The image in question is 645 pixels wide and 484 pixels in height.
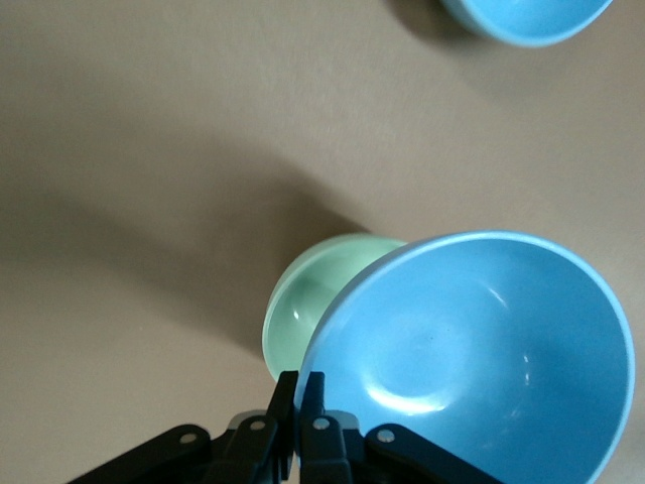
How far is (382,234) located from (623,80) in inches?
9.19

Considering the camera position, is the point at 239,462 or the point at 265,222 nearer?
the point at 239,462

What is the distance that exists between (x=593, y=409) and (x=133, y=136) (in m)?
0.27

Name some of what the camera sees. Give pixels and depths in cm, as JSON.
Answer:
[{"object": "green bowl", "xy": [313, 292], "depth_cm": 28.7}]

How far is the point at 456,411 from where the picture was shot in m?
0.19

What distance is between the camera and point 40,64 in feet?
0.70

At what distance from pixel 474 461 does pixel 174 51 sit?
0.27 m

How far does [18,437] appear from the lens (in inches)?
11.37

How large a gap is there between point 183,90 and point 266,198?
0.278ft

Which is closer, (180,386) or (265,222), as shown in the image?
(265,222)

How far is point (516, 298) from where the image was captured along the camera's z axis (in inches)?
6.71

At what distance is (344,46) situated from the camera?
9.92 inches

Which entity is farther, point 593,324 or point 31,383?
point 31,383

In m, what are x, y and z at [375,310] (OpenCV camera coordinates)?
(0.022, 0.029, 0.177)

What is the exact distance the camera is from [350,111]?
0.27m

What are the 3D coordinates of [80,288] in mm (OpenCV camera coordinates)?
(-166, 29, 263)

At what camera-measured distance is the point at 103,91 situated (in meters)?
0.23

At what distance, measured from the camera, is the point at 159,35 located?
224mm
